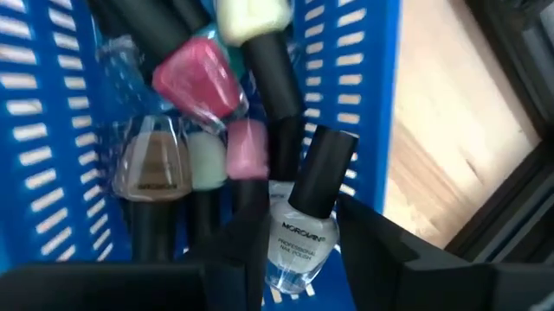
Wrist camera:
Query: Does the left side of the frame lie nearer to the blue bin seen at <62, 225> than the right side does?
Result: Yes
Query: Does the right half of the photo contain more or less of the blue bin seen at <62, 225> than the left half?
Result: Less
